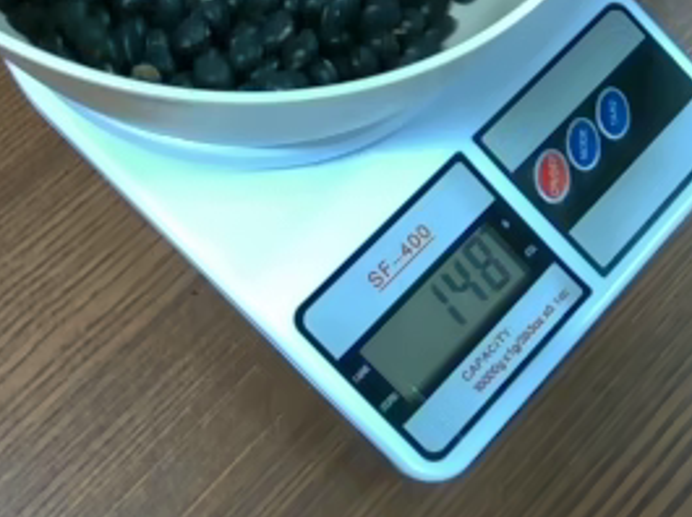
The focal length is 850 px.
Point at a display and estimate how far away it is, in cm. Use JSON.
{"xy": [458, 301], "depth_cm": 23.6}
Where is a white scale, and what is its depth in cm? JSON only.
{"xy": [429, 259], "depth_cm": 23.5}
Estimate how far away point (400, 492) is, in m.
0.241
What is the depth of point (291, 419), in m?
0.240
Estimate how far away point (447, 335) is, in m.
0.234
